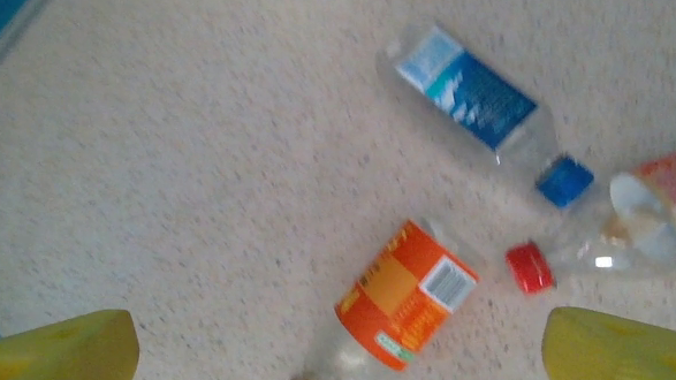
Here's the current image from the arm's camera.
Q: Which half of the frame is the worse place to drop a tool that must not touch the blue-labelled bottle at x=510, y=126, right or left?
A: right
Q: Was the camera aimed too far left to have the red cap at x=526, y=260 centred?
A: yes
Q: A person stands in front of the camera, facing it. Which of their hands, left or right, is nearer to the red cap at x=526, y=260?
A: left
